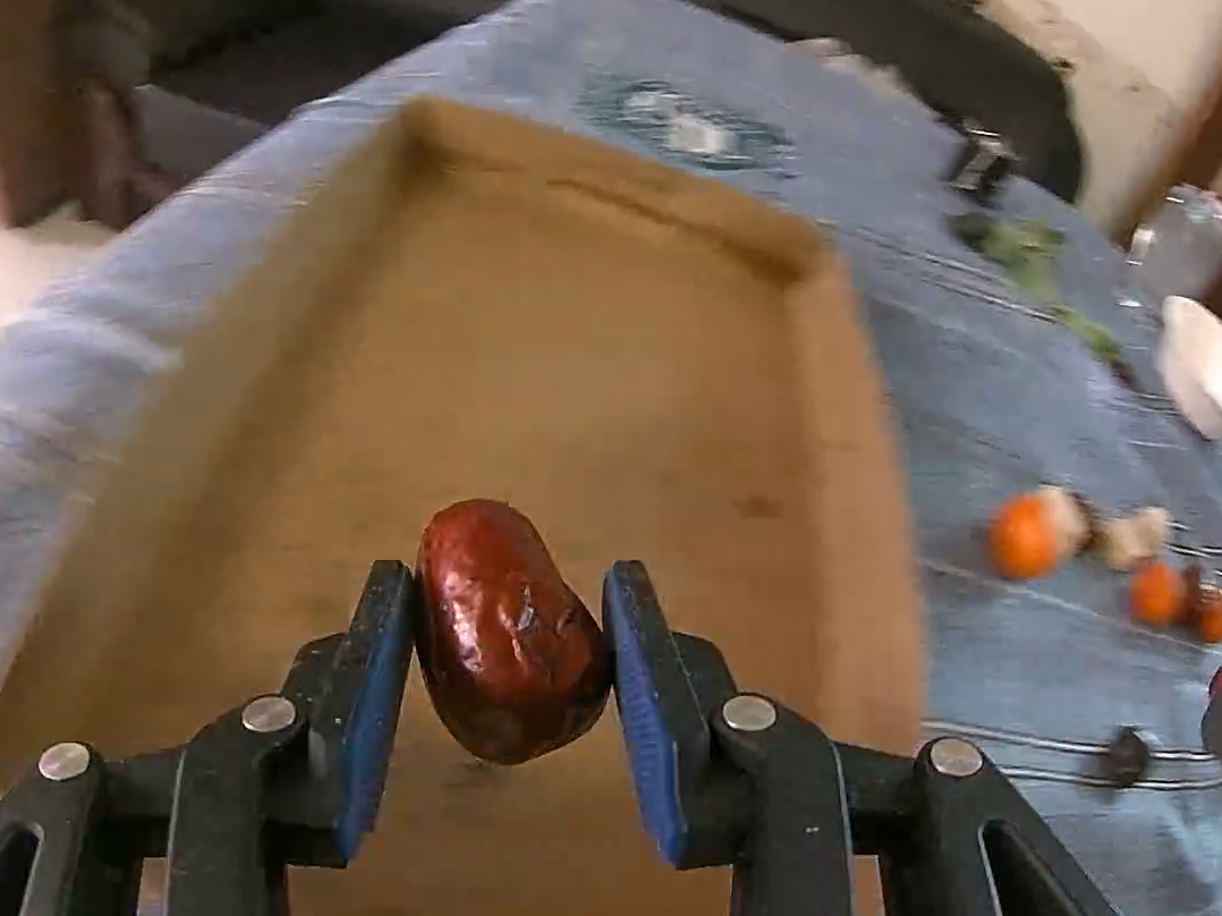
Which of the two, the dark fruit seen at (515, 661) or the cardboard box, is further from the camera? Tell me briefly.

the cardboard box

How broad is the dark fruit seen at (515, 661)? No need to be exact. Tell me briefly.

I'd put it at 3 centimetres.

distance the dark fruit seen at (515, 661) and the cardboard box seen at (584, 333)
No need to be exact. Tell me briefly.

It comes to 17 centimetres.

